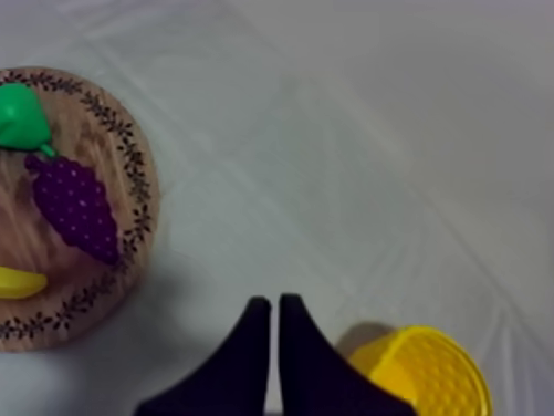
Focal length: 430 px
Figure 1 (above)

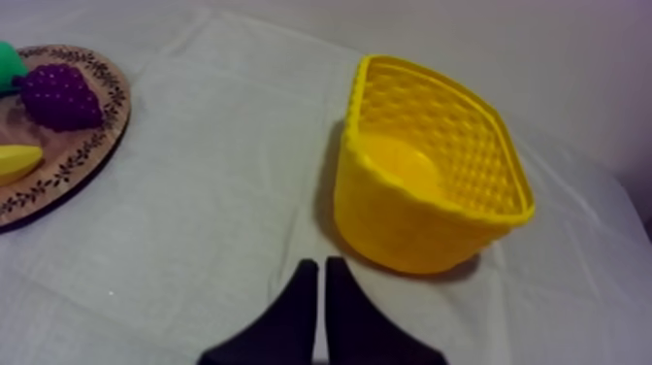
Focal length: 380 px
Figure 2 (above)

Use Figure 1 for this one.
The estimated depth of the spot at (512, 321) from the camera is 23 in.
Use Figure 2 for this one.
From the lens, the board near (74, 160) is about 11 in away.
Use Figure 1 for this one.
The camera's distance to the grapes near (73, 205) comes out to 14 in.
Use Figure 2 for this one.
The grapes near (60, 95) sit 11 in from the camera.
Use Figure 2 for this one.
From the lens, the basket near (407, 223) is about 11 in away.
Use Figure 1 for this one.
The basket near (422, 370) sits 18 in from the camera.
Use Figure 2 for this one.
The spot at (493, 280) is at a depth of 14 in.
